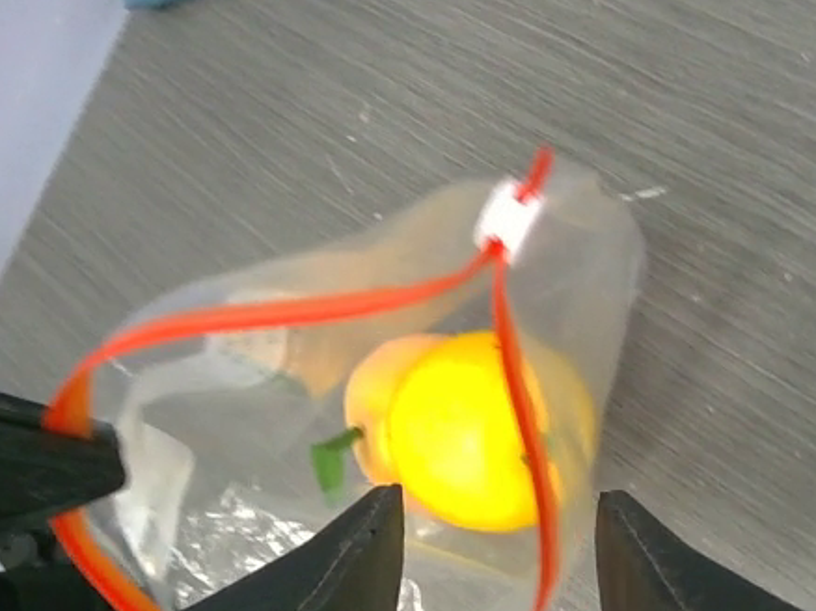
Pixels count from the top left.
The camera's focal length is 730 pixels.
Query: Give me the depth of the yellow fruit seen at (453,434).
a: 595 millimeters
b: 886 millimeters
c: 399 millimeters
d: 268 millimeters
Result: d
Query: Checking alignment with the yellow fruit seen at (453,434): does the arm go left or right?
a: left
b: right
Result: a
